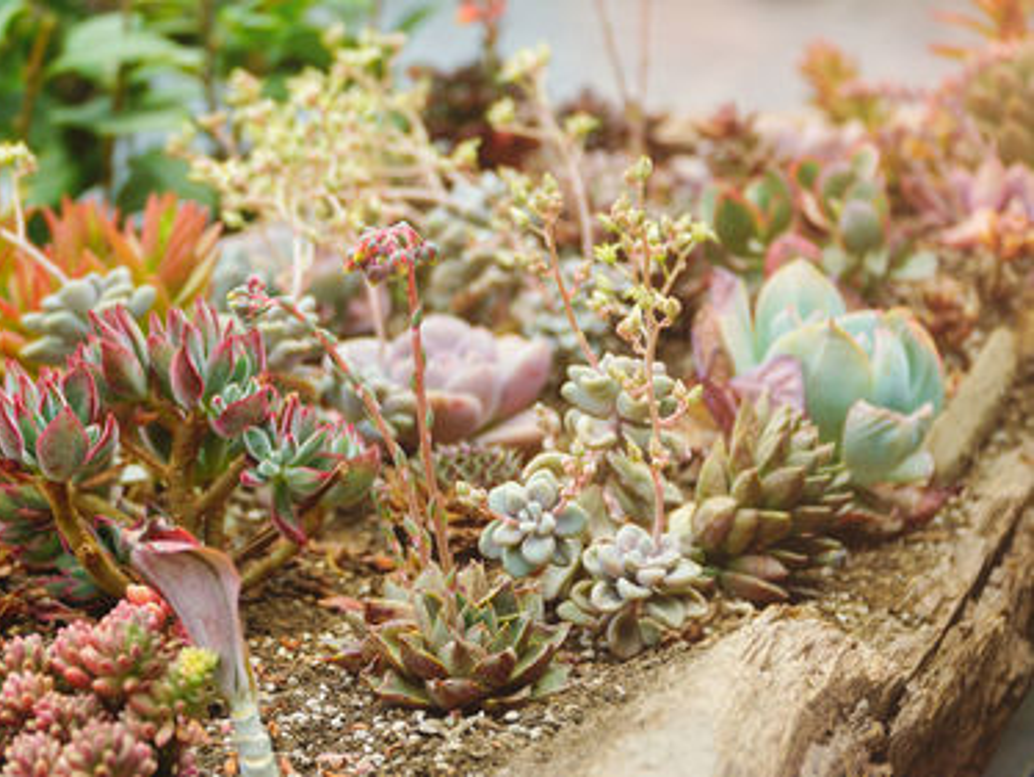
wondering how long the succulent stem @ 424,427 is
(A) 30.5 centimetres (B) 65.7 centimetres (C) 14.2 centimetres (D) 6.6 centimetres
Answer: (C)
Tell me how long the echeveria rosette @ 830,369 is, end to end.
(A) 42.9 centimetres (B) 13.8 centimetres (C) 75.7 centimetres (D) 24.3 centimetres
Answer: (B)
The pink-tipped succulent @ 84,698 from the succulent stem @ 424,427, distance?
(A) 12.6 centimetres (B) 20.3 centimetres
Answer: (B)
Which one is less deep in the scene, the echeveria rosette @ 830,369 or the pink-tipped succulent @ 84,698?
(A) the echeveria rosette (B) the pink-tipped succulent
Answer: (B)
